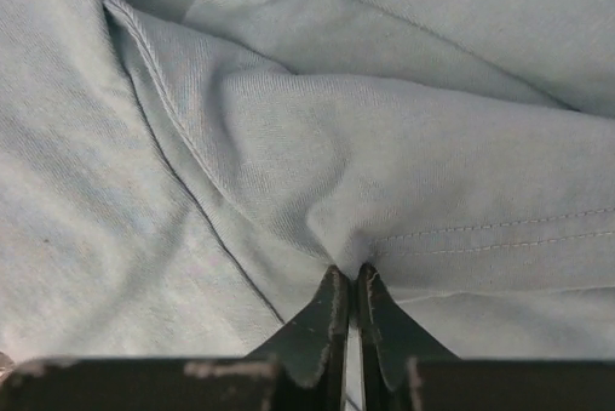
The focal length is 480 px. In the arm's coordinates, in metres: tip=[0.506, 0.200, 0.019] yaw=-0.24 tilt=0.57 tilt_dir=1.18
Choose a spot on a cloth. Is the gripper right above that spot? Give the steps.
Cloth: pixel (220, 107)
Going straight down, the gripper lands at: (351, 269)
Offset right in the picture ≈ -0.035 m
Offset up in the picture ≈ 0.052 m
Picture right, in the arm's axes = (cos(yaw), sin(yaw)) = (cos(-0.24), sin(-0.24)) = (0.971, -0.238)
Picture up, in the arm's axes = (-sin(yaw), cos(yaw)) = (0.238, 0.971)
Move = offset right * picture right + offset up * picture up = -0.035 * (0.971, -0.238) + 0.052 * (0.238, 0.971) = (-0.022, 0.059) m
New position = tip + move = (0.506, 0.200) + (-0.022, 0.059) = (0.484, 0.259) m
Length of the move = sqrt((-0.022)^2 + 0.059^2) = 0.063 m
Lined up (within 0.02 m)? 0.063 >= 0.02, so no
